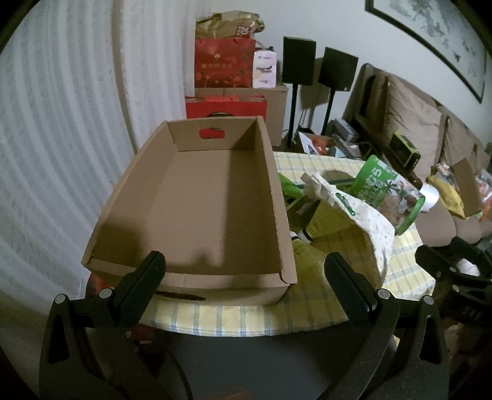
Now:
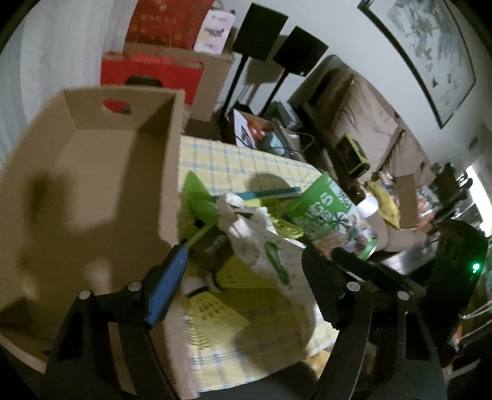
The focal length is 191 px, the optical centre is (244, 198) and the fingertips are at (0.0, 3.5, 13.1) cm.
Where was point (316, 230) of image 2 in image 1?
[374, 198]
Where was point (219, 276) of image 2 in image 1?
[307, 228]
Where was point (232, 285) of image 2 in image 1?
[317, 232]
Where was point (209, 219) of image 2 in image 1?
[297, 196]
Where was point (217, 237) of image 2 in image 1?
[304, 204]
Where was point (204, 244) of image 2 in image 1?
[294, 209]
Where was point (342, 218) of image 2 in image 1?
[391, 183]
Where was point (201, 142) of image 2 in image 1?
[280, 153]
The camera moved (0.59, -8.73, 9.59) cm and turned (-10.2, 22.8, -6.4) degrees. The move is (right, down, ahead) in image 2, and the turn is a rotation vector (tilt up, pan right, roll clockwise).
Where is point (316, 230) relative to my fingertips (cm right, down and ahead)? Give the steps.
In image 1: (374, 198)
Lens distortion: large, but it mostly cancels out here
With the camera's turn undone = (374, 198) rotated by (10.2, -22.8, 6.4) degrees = (284, 175)
Parallax in y = 175 - 230 = -55 px
Pixels from centre = 175 - 198 = -23 px
Depth = (focal length · move down - pixels from centre · move ahead) / parallax = (191 · (-8.73) - (-23) · 9.59) / (-55) = (-1667.43 - (-220.57)) / (-55) = -1446.86 / (-55) = 26.3 cm
Right of the camera ≈ 10.6 cm
Down from the camera ≈ 4.7 cm
Offset = (right, down, depth) - fingertips = (10.6, 4.7, 26.3) - (0.0, 3.5, 13.1) = (10.6, 1.2, 13.2) cm
Between the fingers? no
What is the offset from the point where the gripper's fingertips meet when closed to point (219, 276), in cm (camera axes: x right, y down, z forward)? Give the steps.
In image 1: (307, 228)
Lens distortion: small
With the camera's turn undone = (307, 228) rotated by (10.2, -22.8, 6.4) degrees = (227, 195)
Parallax in y = 195 - 276 = -81 px
Pixels from centre = 195 - 198 = -3 px
Depth = (focal length · move down - pixels from centre · move ahead) / parallax = (191 · (-8.73) - (-3) · 9.59) / (-81) = (-1667.43 - (-28.77)) / (-81) = -1638.66 / (-81) = 20.2 cm
Right of the camera ≈ -2.9 cm
Down from the camera ≈ 8.8 cm
Offset = (right, down, depth) - fingertips = (-2.9, 8.8, 20.2) - (0.0, 3.5, 13.1) = (-2.9, 5.3, 7.1) cm
Between the fingers? no
